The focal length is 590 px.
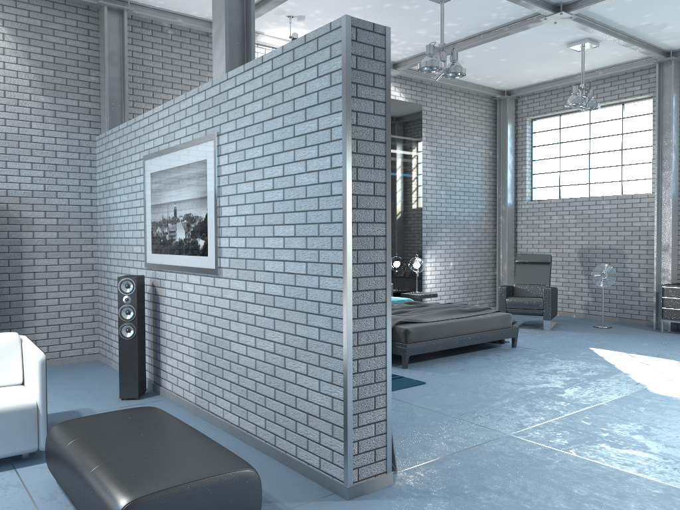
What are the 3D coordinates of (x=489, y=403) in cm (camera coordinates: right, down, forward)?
(122, 122, 483)

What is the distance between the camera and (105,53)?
20.7ft

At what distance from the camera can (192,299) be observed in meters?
4.57

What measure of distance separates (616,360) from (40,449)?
18.6 ft

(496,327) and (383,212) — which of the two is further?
(496,327)

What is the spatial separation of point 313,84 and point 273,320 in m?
1.42

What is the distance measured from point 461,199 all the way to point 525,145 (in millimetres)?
1603

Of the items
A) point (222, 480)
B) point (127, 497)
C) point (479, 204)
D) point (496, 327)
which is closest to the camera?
point (127, 497)

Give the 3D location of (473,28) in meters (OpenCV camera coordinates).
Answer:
(1.69, -2.86, 7.43)

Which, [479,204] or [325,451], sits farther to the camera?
[479,204]

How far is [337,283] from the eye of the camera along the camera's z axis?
311 centimetres

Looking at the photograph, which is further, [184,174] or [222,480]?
[184,174]

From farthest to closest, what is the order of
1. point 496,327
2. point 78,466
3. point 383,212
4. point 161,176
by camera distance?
point 496,327, point 161,176, point 383,212, point 78,466

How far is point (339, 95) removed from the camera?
10.0 feet

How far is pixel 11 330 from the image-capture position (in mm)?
6090

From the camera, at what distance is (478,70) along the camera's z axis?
929 centimetres

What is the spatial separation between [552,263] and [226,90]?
25.4 ft

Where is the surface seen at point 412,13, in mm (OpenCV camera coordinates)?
(857, -2844, 6938)

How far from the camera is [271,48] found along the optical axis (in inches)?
312

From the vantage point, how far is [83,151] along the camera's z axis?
6481 millimetres

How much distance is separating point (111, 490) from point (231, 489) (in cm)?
50

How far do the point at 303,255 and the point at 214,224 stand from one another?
1.12 m

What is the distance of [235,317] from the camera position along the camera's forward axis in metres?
4.02
